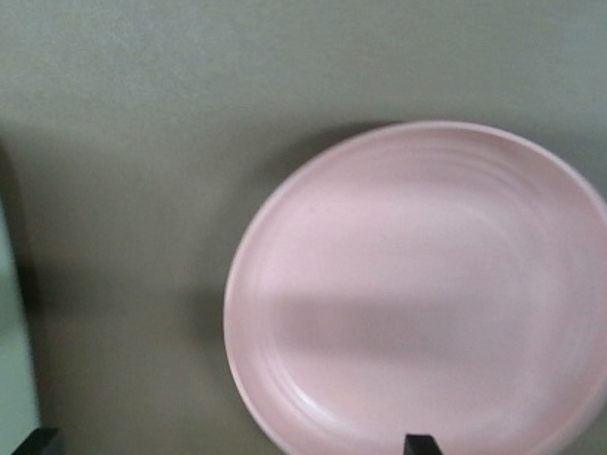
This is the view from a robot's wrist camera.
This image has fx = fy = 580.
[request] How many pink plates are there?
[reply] One.
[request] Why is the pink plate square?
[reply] It isn't square; the pink plate is round.
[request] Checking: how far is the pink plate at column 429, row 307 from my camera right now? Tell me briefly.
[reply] Depth: 307mm.
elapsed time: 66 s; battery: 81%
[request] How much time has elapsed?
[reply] 66 seconds have elapsed.
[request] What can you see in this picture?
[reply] A pink plate, a pale green object at the left edge, and two dark gripper tips.
